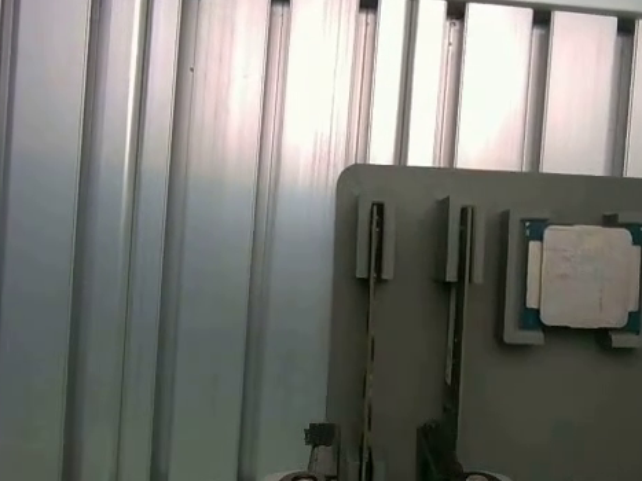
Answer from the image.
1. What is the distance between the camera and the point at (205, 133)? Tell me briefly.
Depth: 25.0 cm.
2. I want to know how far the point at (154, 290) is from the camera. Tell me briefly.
The depth is 24.6 cm.
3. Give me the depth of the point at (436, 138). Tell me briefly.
24.7 cm.
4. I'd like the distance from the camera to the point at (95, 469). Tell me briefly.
About 24.2 cm.
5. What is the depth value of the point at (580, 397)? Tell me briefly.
23.0 cm, roughly.
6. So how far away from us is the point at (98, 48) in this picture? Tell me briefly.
25.4 cm or so.
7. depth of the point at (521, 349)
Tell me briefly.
Depth: 23.1 cm.
